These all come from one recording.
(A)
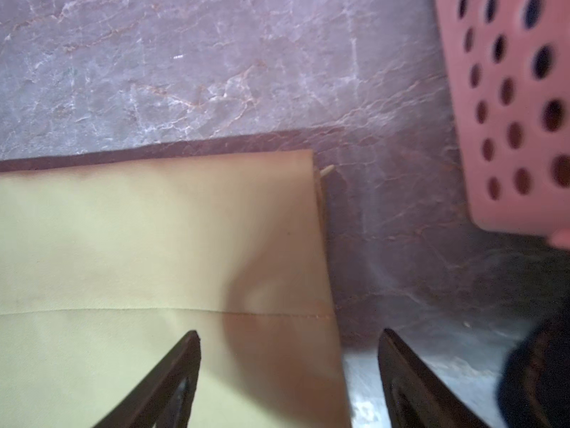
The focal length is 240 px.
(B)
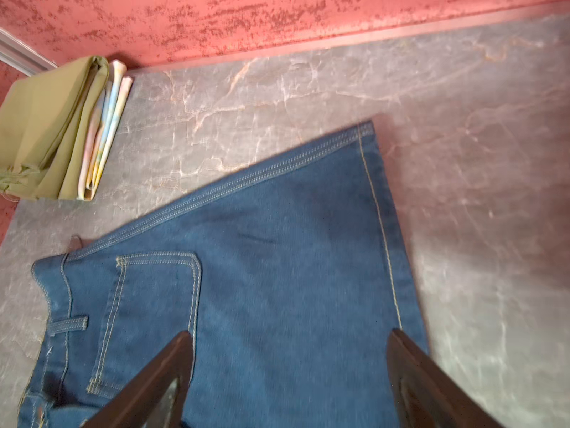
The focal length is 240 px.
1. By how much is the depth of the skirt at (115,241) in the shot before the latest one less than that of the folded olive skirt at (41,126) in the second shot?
21 centimeters.
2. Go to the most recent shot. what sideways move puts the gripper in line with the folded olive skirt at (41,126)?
34 centimeters left.
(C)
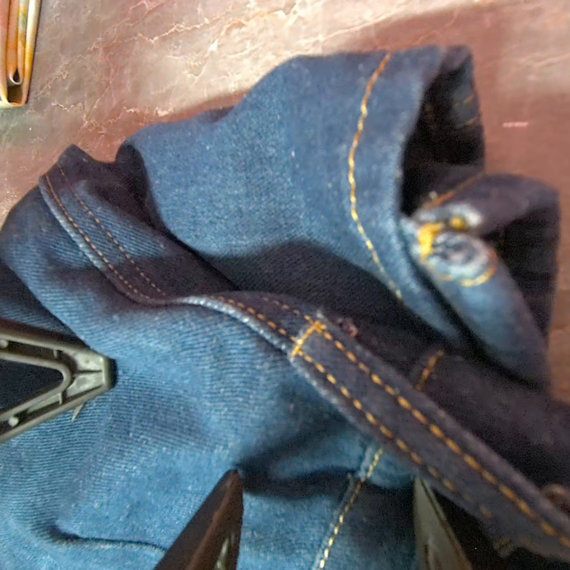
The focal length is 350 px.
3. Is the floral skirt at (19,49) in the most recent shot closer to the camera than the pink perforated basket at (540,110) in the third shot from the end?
No.
